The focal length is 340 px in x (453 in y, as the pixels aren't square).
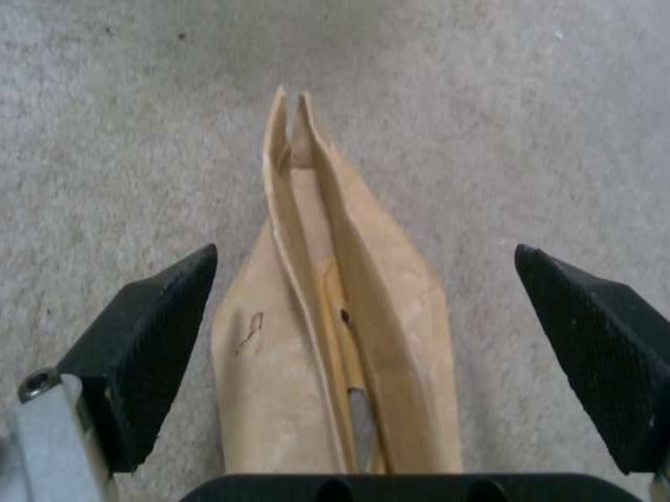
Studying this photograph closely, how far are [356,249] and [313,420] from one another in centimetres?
5.6

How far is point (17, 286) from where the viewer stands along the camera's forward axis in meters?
0.143

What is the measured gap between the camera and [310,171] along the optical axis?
17.0 cm

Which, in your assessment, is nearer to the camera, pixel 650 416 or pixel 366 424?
pixel 650 416

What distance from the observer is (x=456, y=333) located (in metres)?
0.183

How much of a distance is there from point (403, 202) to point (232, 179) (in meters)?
0.099

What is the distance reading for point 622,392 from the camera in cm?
7.8

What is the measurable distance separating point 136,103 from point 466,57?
0.233 meters

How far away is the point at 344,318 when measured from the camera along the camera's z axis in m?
0.156

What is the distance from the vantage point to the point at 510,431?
17.2 cm

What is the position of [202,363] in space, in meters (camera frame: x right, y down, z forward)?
(-0.058, 0.037, 0.149)

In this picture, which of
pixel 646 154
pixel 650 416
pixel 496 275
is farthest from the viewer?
pixel 646 154

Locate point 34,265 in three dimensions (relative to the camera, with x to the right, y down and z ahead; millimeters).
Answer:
(-130, 5, 147)

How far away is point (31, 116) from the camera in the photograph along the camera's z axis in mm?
168

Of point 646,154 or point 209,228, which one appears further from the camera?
point 646,154

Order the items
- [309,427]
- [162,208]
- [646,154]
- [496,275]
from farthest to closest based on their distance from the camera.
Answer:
[646,154] > [496,275] > [162,208] > [309,427]

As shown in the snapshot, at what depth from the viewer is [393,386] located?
137 millimetres

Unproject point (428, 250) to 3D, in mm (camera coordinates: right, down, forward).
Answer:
(54, 0, 196)

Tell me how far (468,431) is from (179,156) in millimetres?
181

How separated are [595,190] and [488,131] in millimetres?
88

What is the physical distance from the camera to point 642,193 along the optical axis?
0.854 ft

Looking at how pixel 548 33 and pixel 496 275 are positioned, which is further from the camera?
pixel 548 33
